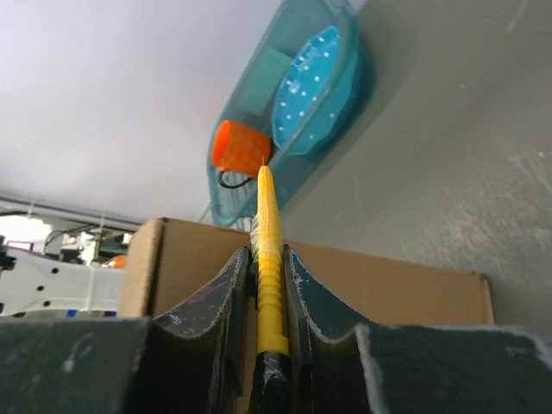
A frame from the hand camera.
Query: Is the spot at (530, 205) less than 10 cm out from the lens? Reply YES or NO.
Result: NO
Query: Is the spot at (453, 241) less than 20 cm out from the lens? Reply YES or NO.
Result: NO
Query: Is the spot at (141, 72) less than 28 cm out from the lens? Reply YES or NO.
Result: NO
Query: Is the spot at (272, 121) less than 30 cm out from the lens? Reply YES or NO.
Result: NO
